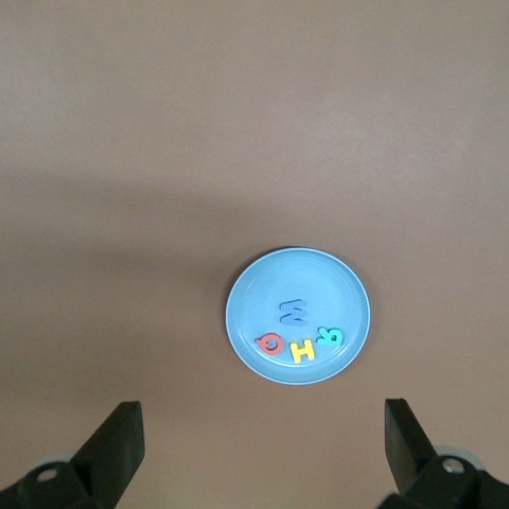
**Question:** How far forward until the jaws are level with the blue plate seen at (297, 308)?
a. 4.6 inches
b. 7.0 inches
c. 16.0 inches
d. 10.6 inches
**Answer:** c

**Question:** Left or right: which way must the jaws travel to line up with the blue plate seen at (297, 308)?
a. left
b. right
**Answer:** b

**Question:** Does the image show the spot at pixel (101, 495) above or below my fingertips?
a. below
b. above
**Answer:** a

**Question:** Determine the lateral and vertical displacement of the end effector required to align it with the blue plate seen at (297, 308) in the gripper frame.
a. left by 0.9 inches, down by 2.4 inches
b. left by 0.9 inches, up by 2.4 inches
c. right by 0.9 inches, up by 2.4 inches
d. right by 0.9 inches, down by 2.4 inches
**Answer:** d

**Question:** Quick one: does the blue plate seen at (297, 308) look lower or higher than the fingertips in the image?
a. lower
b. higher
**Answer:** b

